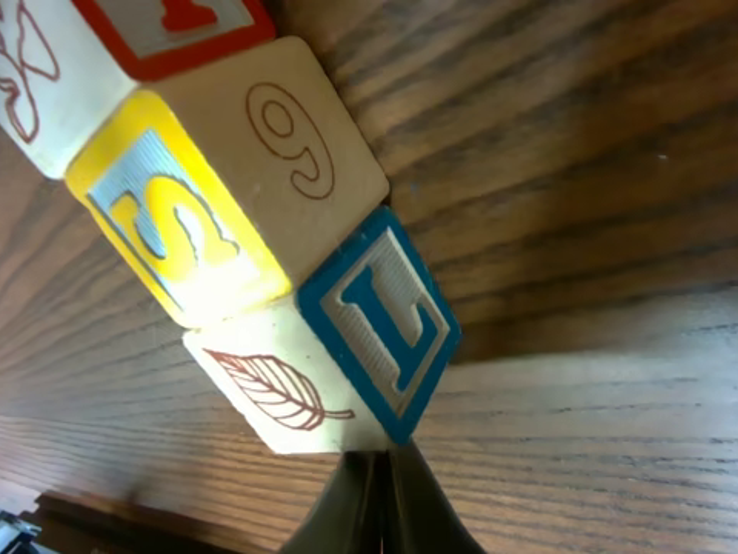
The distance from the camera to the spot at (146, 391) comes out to 181 millimetres.
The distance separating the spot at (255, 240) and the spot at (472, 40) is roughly 40 millimetres.
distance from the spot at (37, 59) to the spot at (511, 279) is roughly 74 millimetres
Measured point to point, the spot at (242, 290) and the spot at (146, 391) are 135 millimetres apart.
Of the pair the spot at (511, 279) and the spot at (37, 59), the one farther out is the spot at (511, 279).
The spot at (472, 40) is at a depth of 67 millimetres.
